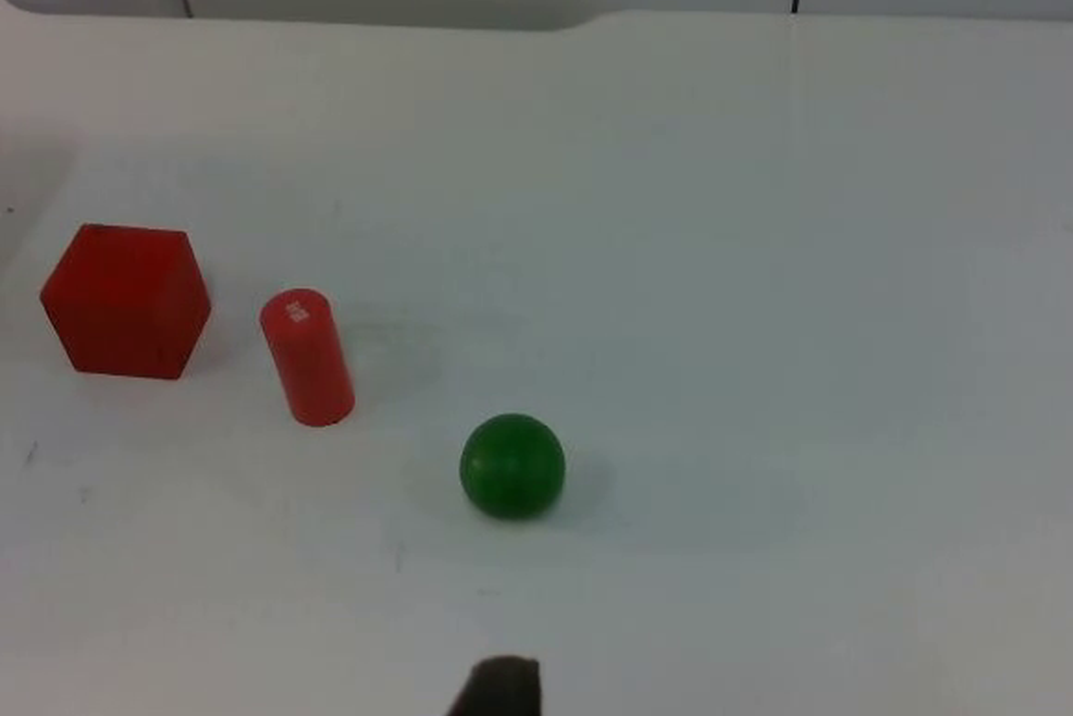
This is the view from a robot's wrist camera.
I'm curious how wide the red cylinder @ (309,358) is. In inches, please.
~1.1 inches
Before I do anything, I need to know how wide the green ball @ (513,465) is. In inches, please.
~1.7 inches
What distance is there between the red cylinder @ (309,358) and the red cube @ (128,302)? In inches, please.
~3.4 inches
